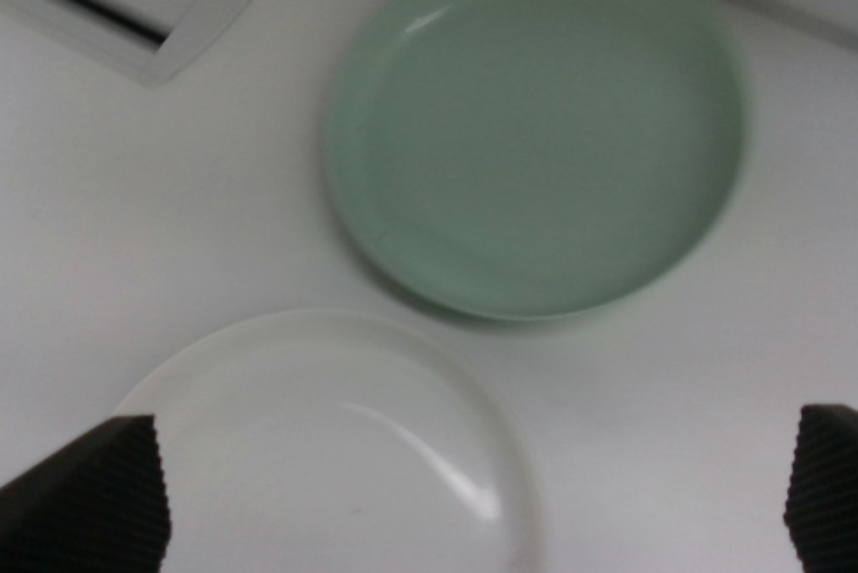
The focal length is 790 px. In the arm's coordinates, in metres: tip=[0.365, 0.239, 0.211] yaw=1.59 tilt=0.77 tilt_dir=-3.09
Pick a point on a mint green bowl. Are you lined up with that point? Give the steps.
Mint green bowl: pixel (532, 131)
Where the gripper would land, going straight down: (485, 563)
Gap right in the image ≈ 0.027 m
Gap up in the image ≈ 0.198 m
Image right, in the arm's axes = (cos(yaw), sin(yaw)) = (cos(1.59), sin(1.59)) = (-0.019, 1.000)
Image up, in the arm's axes = (-sin(yaw), cos(yaw)) = (-1.000, -0.019)
Move = gap right * image right + gap up * image up = 0.027 * (-0.019, 1.000) + 0.198 * (-1.000, -0.019) = (-0.199, 0.023) m
Goal = tip + move = (0.365, 0.239) + (-0.199, 0.023) = (0.166, 0.262) m
Distance to move = sqrt((-0.199)^2 + 0.023^2) = 0.200 m
Lined up (within 0.02 m)? 0.200 >= 0.02, so no
